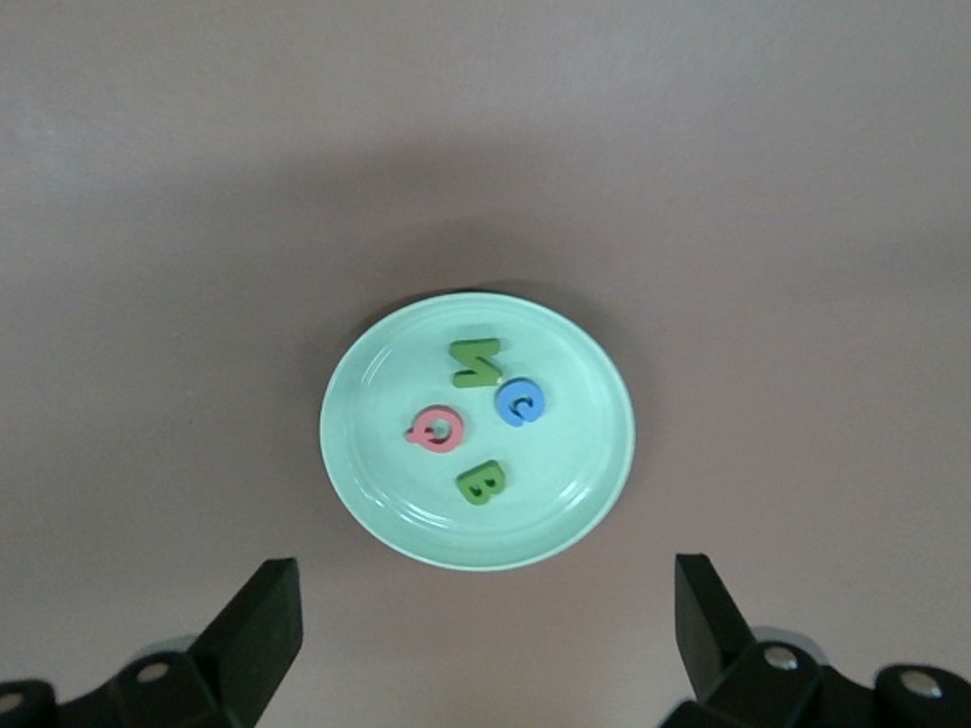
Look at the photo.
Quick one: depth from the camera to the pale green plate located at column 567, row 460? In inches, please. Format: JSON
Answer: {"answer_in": 17.0}
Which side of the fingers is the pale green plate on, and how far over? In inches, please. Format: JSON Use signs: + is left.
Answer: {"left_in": -1.5}
